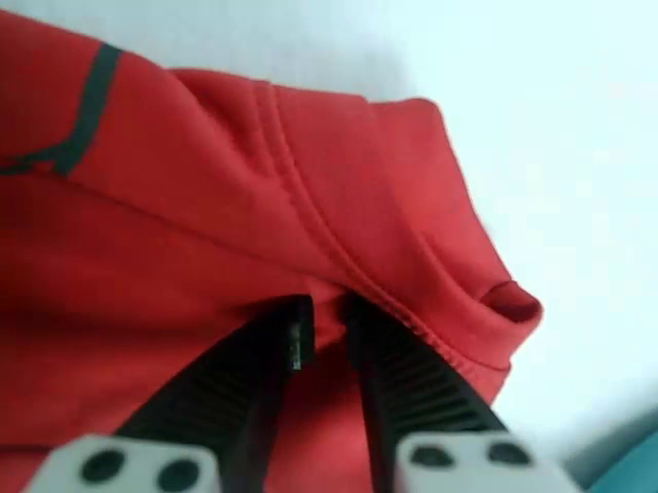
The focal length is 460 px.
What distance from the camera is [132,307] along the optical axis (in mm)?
112

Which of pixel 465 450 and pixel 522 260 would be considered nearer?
pixel 465 450

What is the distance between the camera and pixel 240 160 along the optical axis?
0.10 m

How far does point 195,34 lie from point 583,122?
3.45 inches

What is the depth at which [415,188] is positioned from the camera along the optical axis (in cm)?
10.6

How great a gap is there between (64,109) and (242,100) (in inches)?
1.39

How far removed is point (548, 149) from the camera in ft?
0.35

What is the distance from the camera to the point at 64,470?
7.0 cm

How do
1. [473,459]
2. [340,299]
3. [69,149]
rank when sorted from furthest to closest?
[340,299], [69,149], [473,459]

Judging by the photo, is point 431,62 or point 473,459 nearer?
point 473,459

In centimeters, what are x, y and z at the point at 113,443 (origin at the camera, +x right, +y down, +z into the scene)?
(-3.6, 3.2, 7.5)

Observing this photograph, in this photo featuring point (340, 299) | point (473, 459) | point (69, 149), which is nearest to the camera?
point (473, 459)

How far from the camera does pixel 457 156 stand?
4.25 inches

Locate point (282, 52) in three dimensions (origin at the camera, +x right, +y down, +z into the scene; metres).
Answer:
(-0.012, -0.042, 0.100)

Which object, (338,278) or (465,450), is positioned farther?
(338,278)

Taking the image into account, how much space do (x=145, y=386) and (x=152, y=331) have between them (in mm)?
15

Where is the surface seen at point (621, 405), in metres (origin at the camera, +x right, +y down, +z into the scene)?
(0.080, 0.045, 0.132)

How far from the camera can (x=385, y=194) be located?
0.346 feet

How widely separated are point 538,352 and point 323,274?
6.3cm

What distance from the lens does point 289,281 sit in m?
0.12

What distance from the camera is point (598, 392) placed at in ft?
0.43

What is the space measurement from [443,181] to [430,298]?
0.03 m

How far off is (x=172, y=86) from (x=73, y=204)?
0.04 m
